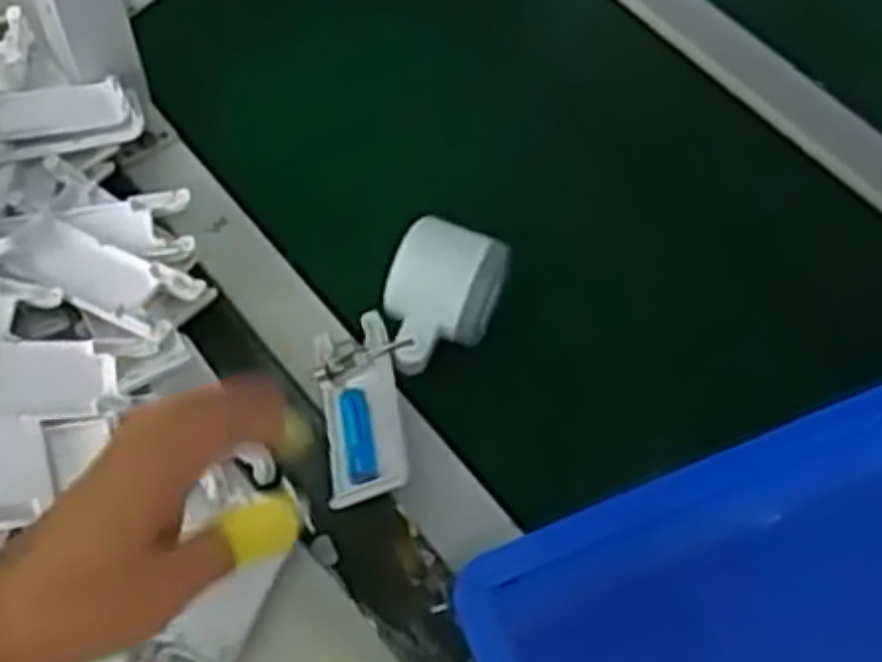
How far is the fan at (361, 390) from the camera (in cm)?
57.1
